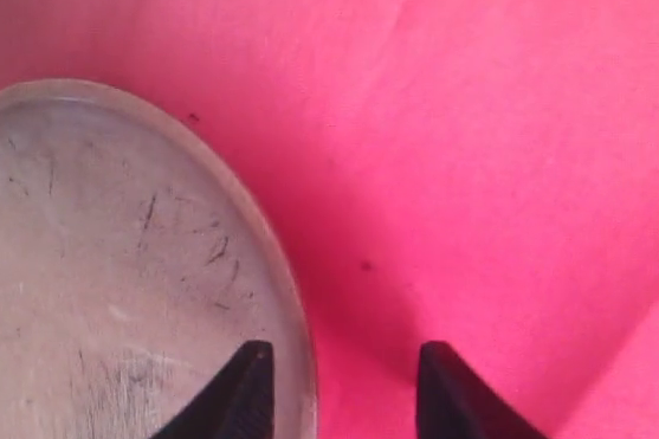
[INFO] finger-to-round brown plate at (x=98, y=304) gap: 8.0 cm
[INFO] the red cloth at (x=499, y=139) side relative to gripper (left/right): Right
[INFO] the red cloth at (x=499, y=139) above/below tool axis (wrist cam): Up 4.7 cm
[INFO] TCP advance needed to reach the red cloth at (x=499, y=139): 1.8 cm
